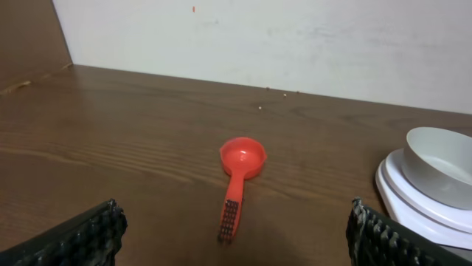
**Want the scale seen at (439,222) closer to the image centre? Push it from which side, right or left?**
right

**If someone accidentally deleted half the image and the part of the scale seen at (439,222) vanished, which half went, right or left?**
right

